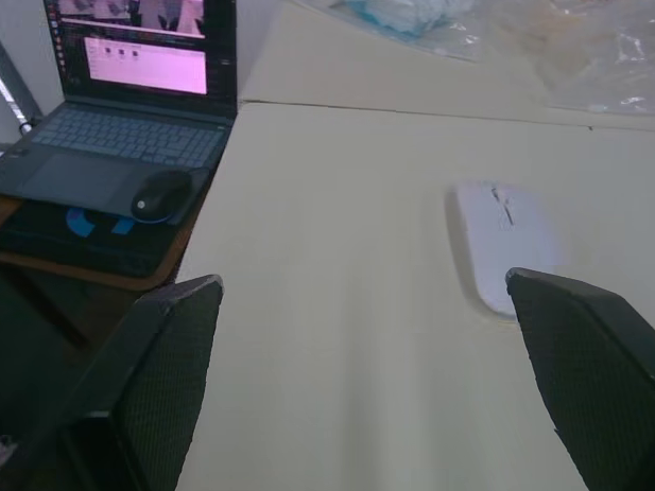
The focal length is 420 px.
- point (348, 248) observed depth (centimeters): 27
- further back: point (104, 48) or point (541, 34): point (104, 48)
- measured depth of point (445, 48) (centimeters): 46
